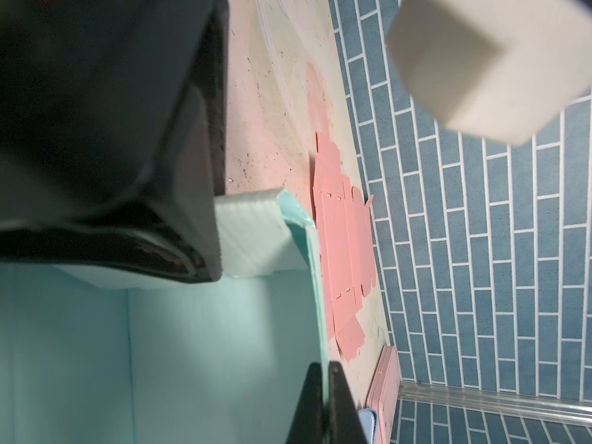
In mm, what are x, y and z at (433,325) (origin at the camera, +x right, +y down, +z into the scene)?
(368, 258, 622)

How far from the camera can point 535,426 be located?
1.710 feet

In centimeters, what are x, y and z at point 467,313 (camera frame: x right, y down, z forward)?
(43.0, 21.5, 57.5)

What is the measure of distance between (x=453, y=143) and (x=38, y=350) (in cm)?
61.7

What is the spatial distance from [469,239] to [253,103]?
53.8cm

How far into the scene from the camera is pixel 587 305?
0.461 meters

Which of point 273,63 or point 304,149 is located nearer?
point 273,63

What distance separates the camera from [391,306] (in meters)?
0.664

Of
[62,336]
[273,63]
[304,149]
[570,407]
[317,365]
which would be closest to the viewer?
[317,365]

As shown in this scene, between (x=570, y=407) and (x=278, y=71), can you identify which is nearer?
(x=278, y=71)

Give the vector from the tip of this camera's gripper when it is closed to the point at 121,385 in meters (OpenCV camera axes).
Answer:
(-0.090, 0.017, 0.031)

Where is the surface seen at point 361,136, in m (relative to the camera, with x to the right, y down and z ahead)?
(0.157, -0.187, 0.584)

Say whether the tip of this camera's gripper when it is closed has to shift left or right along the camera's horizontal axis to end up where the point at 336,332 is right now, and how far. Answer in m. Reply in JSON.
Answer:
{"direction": "right", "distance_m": 0.051}

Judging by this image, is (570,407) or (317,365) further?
(570,407)

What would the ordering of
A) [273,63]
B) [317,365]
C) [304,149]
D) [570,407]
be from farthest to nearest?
[570,407]
[304,149]
[273,63]
[317,365]

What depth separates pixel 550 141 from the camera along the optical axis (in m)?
0.429

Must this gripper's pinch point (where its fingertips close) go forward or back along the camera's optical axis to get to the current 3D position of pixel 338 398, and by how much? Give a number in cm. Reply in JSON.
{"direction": "back", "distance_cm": 2.0}

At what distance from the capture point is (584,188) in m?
0.421

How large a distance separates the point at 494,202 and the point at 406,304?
313 mm

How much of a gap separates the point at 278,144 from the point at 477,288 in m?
0.572

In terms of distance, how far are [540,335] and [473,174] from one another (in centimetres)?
38.9

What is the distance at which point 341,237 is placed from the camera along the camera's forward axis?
0.416m

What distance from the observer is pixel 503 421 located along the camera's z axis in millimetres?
552

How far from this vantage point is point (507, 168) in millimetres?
468

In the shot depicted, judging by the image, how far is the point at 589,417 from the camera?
48.8 centimetres

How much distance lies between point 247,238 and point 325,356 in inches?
1.77

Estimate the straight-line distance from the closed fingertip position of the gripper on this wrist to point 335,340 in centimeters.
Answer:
28.0
